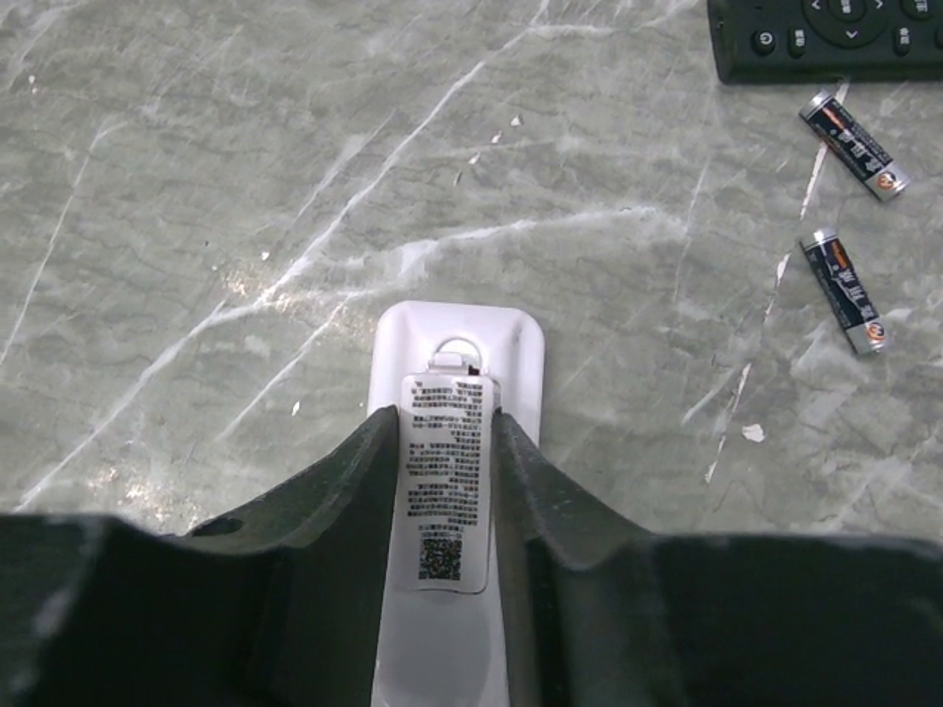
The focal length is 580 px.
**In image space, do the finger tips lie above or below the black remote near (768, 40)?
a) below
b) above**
a

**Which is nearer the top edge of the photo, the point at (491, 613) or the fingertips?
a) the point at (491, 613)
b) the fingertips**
b

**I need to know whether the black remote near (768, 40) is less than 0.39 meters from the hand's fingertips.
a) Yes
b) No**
a

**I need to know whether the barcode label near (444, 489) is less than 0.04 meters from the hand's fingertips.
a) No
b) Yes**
b

